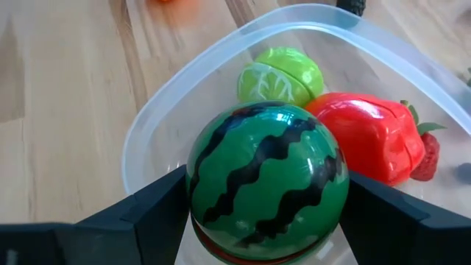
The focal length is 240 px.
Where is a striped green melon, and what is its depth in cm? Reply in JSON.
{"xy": [267, 174], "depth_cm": 6.7}
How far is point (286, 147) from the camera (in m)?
0.068
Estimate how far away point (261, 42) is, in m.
0.195
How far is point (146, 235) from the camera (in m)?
0.065
